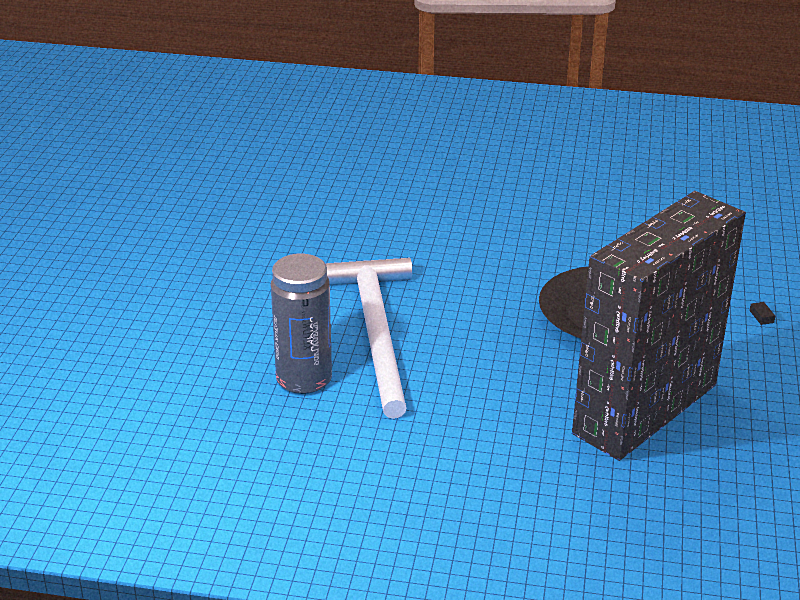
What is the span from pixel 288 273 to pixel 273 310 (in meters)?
0.050

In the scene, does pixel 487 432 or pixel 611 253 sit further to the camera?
pixel 487 432

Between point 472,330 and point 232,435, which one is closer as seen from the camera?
point 232,435

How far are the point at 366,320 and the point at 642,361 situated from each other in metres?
0.361

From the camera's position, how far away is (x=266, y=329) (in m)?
1.582

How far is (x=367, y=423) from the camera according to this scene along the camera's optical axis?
1.442m

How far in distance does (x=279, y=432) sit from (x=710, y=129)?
2.977ft

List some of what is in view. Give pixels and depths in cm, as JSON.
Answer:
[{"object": "box", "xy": [655, 322], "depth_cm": 132.5}, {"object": "hammer", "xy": [377, 320], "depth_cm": 155.4}]

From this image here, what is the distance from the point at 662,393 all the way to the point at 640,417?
3.8cm

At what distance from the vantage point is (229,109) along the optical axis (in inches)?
80.70

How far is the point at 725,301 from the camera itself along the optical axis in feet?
4.681

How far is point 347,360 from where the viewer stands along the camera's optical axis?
1.534 metres

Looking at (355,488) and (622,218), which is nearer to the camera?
(355,488)

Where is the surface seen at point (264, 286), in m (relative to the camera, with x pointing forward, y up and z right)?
(1.656, 0.016, -0.164)

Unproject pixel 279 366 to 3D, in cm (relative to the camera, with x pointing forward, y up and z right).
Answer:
(147.0, -7.2, -13.0)

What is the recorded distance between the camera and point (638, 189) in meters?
1.858

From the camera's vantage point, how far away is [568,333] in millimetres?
1548

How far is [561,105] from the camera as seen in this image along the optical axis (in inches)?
81.43
